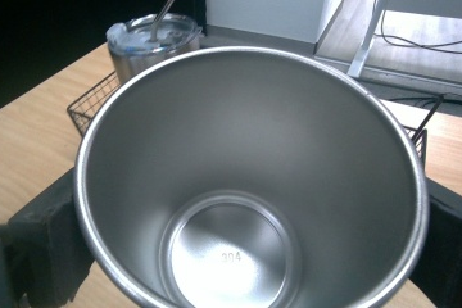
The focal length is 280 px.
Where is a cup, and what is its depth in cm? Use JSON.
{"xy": [249, 186], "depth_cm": 11.7}
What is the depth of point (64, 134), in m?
0.427
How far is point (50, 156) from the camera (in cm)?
39.7
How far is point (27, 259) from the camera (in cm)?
6.0
